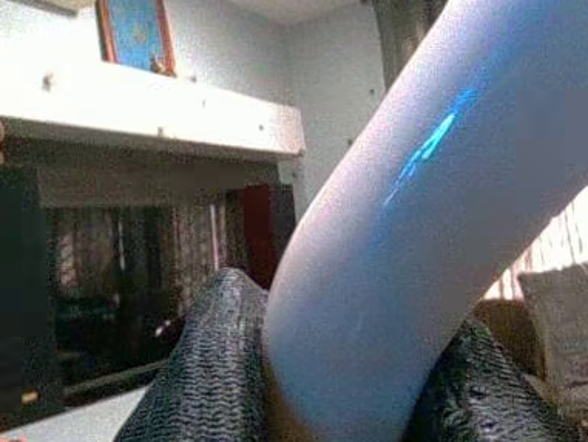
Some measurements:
point (530, 223) camera distance: 2.8 in
depth at point (380, 399): 2.7 in
point (567, 28) depth value: 2.6 in
point (357, 235) distance from lens: 2.7 in
distance between point (388, 299) and point (437, 235): 0.3 in
camera-to-point (437, 235) distance: 2.6 in
distance point (349, 248) to point (380, 399): 0.7 in
point (530, 223) ↔ point (567, 28) distance: 0.8 in
